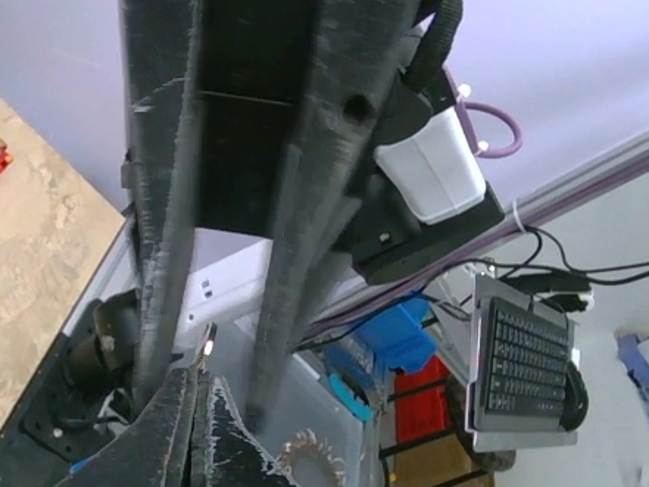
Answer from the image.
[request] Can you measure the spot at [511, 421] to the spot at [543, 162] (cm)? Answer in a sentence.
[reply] distance from the spot at [511, 421] to the spot at [543, 162] is roughly 31.4 cm
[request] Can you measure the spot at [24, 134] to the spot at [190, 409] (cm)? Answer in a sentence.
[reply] distance from the spot at [24, 134] to the spot at [190, 409] is roughly 78.1 cm
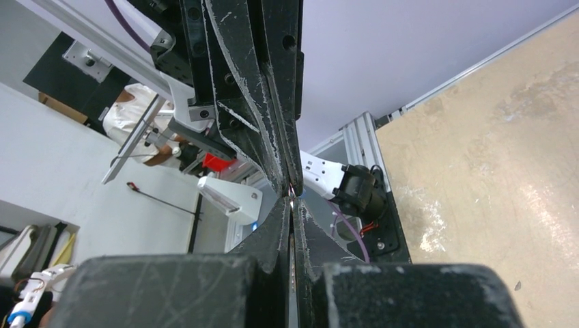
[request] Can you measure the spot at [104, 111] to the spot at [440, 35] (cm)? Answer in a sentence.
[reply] distance from the spot at [104, 111] to the spot at [440, 35] is roughly 104.7 cm
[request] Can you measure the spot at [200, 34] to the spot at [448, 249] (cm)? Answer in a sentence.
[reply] distance from the spot at [200, 34] to the spot at [448, 249] is roughly 51.9 cm
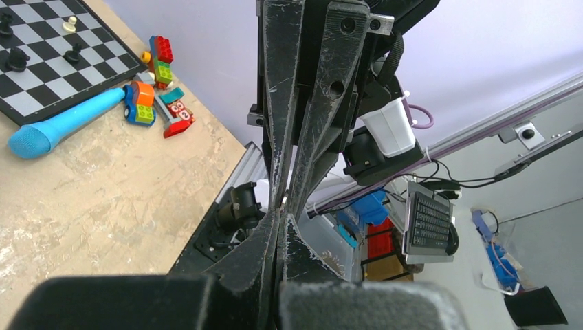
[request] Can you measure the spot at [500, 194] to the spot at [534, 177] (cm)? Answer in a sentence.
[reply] distance from the spot at [500, 194] to the spot at [534, 177] is roughly 31.7 cm
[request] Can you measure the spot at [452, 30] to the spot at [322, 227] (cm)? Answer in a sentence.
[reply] distance from the spot at [452, 30] to the spot at [322, 227] is roughly 68.1 cm
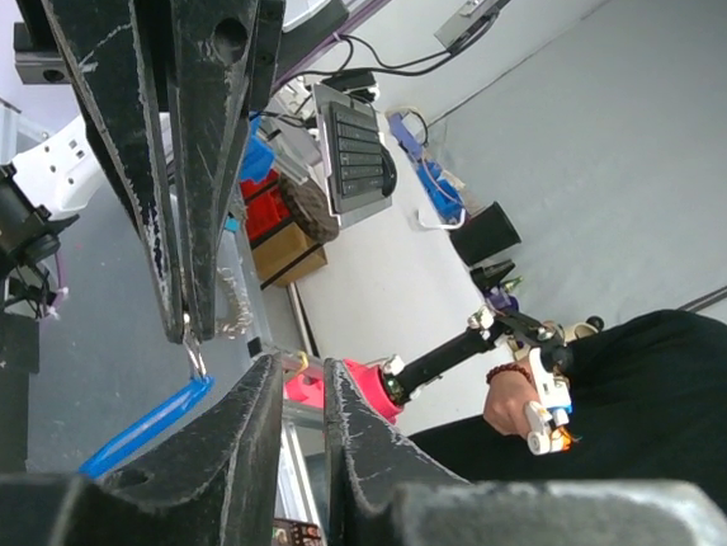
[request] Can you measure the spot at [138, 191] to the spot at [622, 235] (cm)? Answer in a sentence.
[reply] distance from the spot at [138, 191] to the spot at [622, 235] is roughly 295.0 cm
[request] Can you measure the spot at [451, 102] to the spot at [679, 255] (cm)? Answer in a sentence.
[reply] distance from the spot at [451, 102] to the spot at [679, 255] is roughly 163.5 cm
